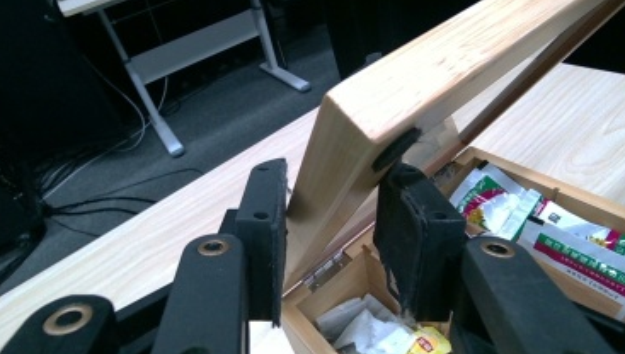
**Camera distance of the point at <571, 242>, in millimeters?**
239 mm

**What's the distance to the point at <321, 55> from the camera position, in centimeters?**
233.2 cm

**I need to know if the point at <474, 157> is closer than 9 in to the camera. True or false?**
false

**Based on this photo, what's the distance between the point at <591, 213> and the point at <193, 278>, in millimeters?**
308 mm

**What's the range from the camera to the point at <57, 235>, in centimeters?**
144.7 cm

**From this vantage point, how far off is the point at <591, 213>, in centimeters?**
27.4 cm

